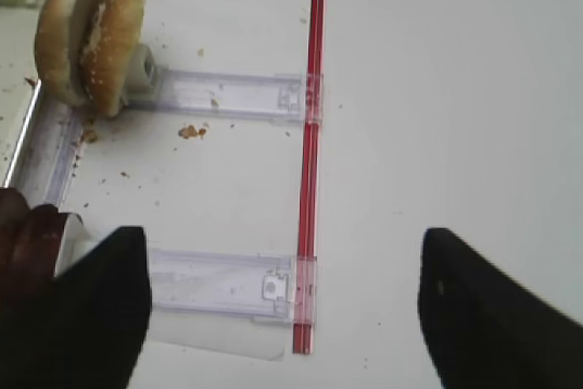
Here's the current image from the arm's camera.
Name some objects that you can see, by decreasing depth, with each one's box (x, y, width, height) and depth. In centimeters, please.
1. clear plastic holder: [127, 68, 195, 56]; 38.4 cm
2. clear plastic holder: [55, 214, 262, 147]; 31.6 cm
3. brown sausage: [5, 204, 62, 95]; 26.8 cm

